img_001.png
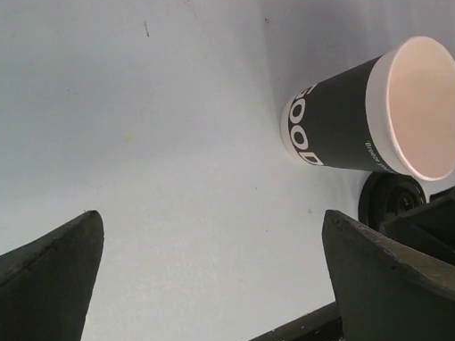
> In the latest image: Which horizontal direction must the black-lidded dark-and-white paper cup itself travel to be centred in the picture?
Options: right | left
left
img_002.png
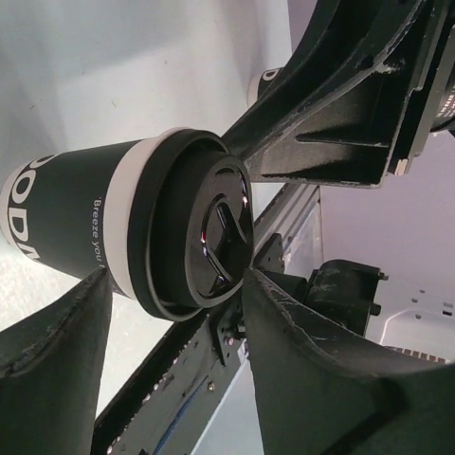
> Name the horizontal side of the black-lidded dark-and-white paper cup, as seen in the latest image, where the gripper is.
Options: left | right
right
